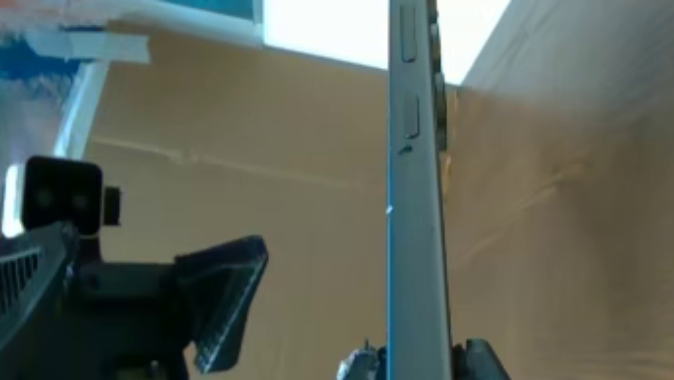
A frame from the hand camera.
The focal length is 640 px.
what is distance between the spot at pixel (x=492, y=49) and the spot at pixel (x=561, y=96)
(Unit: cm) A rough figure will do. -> My estimate is 33 centimeters.
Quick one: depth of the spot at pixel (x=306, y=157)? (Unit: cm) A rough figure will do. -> The spot at pixel (x=306, y=157) sits about 104 centimeters away.
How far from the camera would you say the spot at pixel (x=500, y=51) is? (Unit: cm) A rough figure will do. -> Close to 87 centimeters.
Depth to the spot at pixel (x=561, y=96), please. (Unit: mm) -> The camera is 601 millimeters from the spot at pixel (x=561, y=96).
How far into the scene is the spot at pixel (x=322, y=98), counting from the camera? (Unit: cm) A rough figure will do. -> Close to 107 centimeters.
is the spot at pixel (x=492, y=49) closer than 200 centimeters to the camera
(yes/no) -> Yes.
